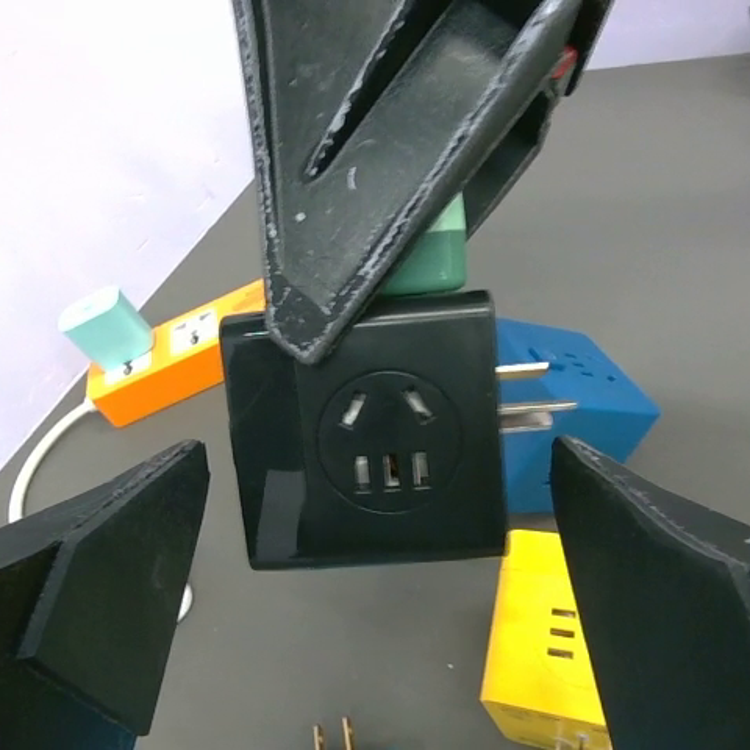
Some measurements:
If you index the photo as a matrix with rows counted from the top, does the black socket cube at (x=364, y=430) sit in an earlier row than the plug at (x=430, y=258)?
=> No
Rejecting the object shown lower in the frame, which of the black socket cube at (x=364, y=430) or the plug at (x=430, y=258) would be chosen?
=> The plug
